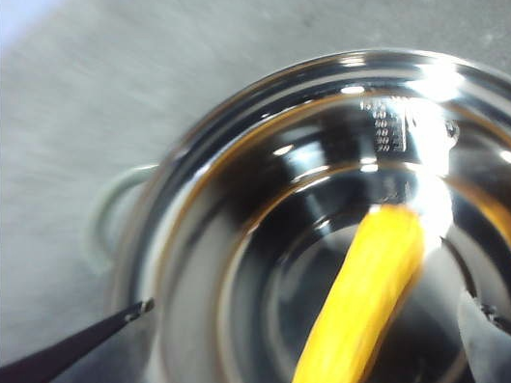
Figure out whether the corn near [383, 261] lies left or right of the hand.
Confirmed: right.
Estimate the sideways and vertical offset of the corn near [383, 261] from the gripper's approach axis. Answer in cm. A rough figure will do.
Shift 4 centimetres right and 3 centimetres down.
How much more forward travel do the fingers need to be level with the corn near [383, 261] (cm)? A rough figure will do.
Roughly 9 centimetres ahead of the tips.
